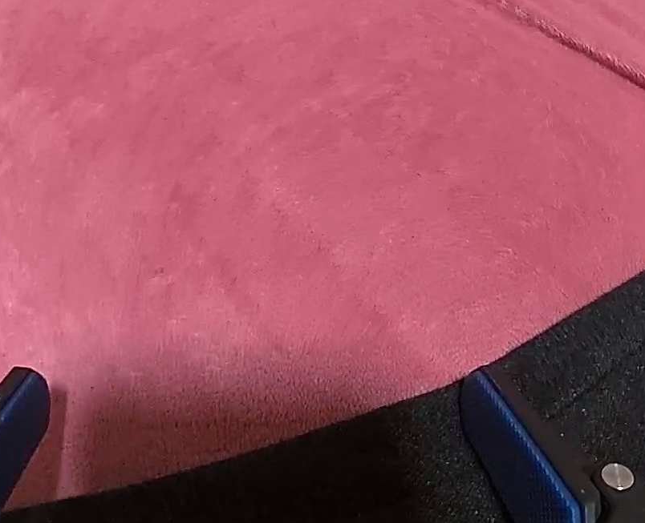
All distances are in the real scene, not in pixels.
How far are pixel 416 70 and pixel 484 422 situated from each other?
0.439 ft

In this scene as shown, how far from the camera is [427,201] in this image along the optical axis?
149 mm

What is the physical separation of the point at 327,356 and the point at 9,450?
8.0cm

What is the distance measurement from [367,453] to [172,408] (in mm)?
51

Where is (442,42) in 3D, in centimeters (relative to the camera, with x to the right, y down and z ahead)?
(5.3, -9.1, 18.9)

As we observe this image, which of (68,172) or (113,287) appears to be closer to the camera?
(113,287)

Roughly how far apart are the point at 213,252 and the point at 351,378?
0.178 ft

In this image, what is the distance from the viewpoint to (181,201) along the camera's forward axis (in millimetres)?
152

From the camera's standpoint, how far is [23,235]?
0.147 m

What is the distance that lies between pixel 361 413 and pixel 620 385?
73 mm

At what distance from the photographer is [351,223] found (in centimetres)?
14.6

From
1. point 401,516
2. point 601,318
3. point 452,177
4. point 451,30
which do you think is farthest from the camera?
point 451,30

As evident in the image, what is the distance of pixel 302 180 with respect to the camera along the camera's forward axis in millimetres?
155

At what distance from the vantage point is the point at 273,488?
0.108 metres

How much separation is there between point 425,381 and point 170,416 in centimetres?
6.5

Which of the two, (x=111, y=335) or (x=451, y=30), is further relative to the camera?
(x=451, y=30)

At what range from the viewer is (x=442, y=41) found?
0.189 m

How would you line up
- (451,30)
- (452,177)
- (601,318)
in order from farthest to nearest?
(451,30)
(452,177)
(601,318)

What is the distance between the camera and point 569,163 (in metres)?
0.156

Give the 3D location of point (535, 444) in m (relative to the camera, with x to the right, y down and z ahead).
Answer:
(0.042, 0.035, 0.085)

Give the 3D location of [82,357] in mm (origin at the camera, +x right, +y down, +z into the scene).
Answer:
(-67, 29, 127)

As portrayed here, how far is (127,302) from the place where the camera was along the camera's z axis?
0.135 metres
